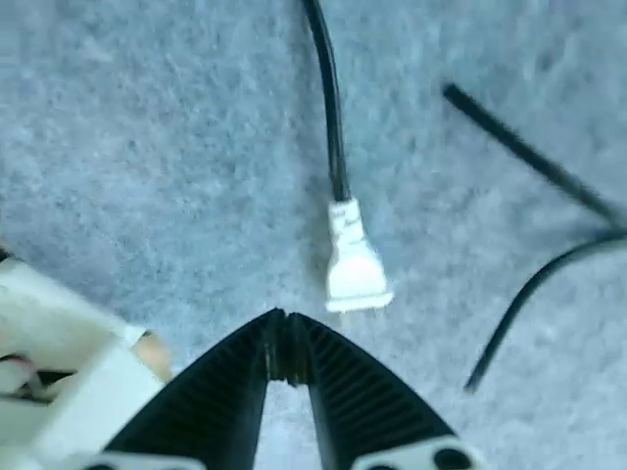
| camera depth of the white plug located at (355, 269) | 6 inches |
| depth to the point at (87, 84) | 5 inches |
| depth order the point at (278, 346) vs the point at (209, 127) - farther | the point at (209, 127) |
| farther object (the point at (409, 249) | the point at (367, 374)) | the point at (409, 249) |
| the point at (71, 155) observed depth | 6 inches |
